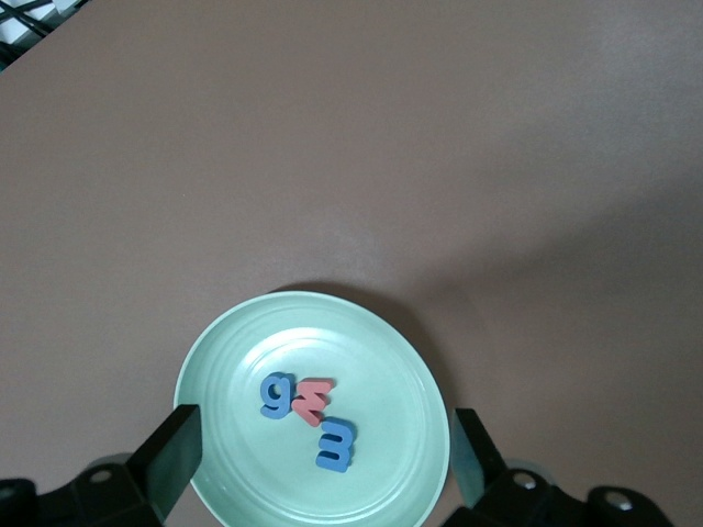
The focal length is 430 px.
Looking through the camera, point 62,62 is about 33.6 cm away.
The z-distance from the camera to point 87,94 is 33.4 cm.
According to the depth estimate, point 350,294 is 30.6 cm from the camera.
